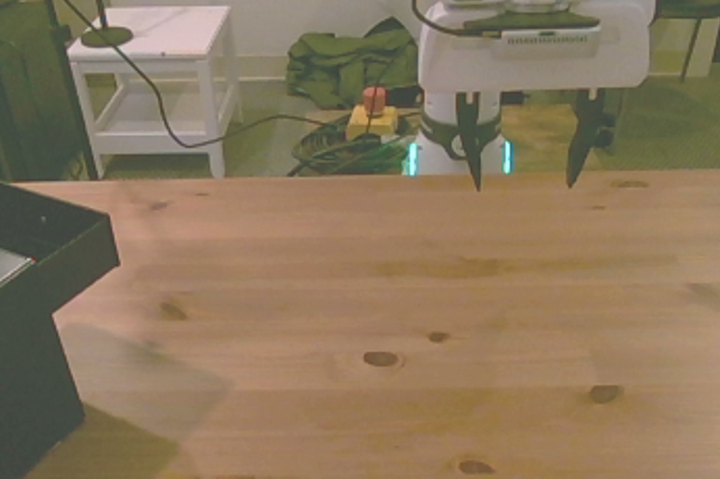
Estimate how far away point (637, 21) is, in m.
0.680
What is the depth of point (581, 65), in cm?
69.8
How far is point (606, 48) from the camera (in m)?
0.691
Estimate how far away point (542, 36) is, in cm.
69.1
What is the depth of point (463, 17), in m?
0.675
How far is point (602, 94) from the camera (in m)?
0.716
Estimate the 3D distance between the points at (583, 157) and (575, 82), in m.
0.074
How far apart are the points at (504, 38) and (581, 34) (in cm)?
6.4
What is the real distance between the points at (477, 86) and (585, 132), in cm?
11.0
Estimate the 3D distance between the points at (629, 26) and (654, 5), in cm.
3.0
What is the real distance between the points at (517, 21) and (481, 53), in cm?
3.9
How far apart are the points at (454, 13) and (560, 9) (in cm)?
8.7
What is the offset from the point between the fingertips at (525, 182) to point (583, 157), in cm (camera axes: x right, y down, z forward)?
4.7, -2.1, -2.5
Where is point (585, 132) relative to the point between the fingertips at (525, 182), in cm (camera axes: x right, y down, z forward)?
4.6, -4.2, -3.6
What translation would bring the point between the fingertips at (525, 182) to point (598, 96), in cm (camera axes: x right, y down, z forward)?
5.2, -7.1, -5.2
